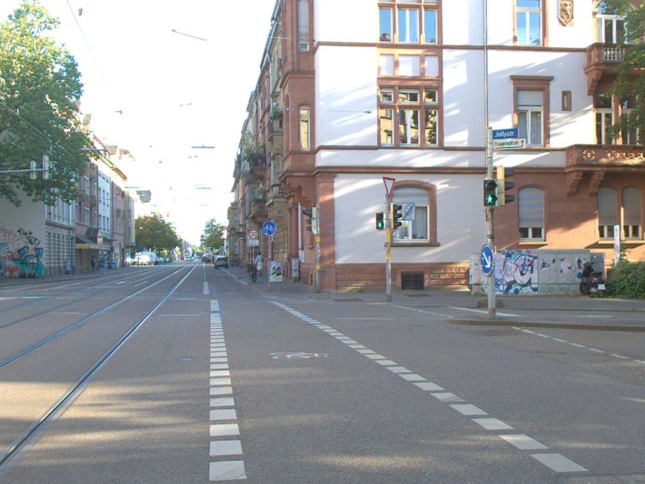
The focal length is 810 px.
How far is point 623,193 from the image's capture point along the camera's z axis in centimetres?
3475

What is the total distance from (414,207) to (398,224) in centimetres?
662

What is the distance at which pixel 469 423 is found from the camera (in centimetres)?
727

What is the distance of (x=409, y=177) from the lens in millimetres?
33505

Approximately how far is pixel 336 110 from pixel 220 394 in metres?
25.2

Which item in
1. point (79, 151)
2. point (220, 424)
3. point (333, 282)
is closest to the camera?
point (220, 424)

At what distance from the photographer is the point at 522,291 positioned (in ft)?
96.6

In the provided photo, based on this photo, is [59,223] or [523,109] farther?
[59,223]

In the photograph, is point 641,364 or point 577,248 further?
point 577,248

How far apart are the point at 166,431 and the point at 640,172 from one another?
104ft

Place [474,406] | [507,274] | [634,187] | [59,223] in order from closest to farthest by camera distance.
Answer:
[474,406] → [507,274] → [634,187] → [59,223]

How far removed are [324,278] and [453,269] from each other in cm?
546

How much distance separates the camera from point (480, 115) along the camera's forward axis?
3396cm

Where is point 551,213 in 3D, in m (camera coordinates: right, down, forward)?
(9.72, -1.18, 34.21)

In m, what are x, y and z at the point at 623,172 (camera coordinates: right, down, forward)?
(12.94, -2.84, 34.67)

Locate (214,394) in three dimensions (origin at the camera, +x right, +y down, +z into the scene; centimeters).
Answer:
(-119, 159, 887)

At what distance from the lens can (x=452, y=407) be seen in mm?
8103

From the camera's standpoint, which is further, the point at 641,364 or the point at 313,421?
the point at 641,364

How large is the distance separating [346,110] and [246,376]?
24.2 metres

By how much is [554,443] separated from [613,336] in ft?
28.9

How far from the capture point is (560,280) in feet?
97.1

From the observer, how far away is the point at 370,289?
1303 inches

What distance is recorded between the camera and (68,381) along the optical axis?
10.3 meters
